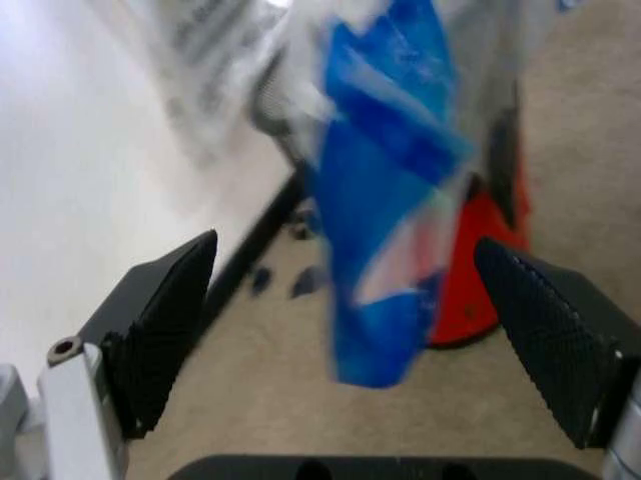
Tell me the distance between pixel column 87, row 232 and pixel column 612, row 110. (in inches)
27.6 inches
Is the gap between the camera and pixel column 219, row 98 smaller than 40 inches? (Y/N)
Y
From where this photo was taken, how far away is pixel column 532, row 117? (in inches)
18.1 inches
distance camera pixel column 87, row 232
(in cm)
46.2 centimetres
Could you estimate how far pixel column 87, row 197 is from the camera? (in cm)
45.4 centimetres
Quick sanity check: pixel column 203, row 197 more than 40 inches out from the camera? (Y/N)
N
